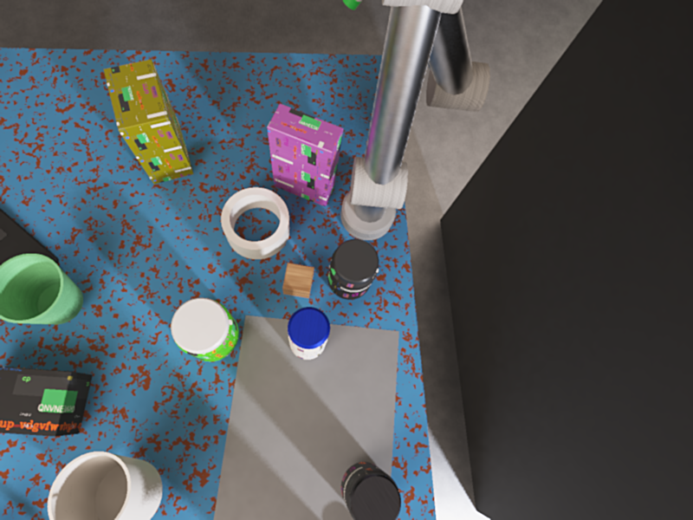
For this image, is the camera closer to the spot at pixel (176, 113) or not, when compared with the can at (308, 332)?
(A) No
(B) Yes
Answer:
A
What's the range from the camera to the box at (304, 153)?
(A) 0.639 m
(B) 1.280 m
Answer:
A
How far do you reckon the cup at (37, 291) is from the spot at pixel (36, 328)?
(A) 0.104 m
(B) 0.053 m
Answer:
B
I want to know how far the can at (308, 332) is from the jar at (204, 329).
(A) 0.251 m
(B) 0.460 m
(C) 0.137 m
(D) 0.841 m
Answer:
C
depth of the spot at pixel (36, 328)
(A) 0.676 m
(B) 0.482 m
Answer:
A
